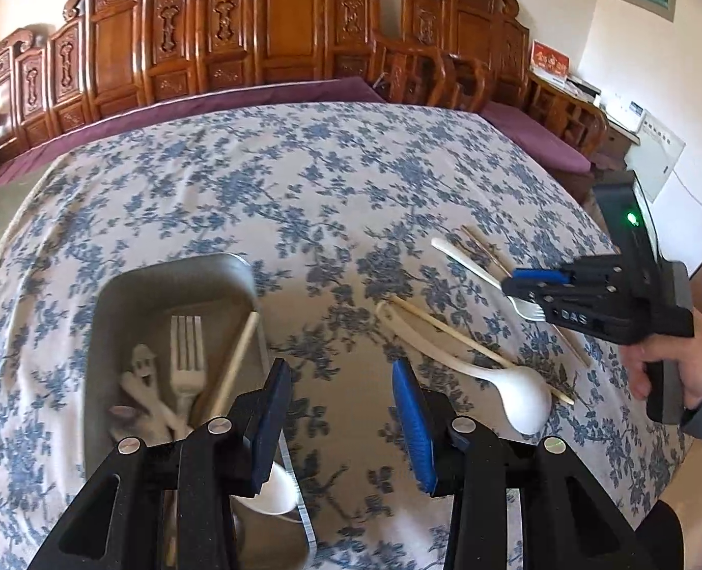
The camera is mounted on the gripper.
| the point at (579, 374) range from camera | 23.5 centimeters |
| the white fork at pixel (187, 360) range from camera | 19.8 centimeters |
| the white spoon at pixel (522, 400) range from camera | 19.6 centimeters |
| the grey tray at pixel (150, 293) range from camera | 20.8 centimeters |
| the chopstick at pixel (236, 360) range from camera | 20.5 centimeters |
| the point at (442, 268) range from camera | 29.9 centimeters |
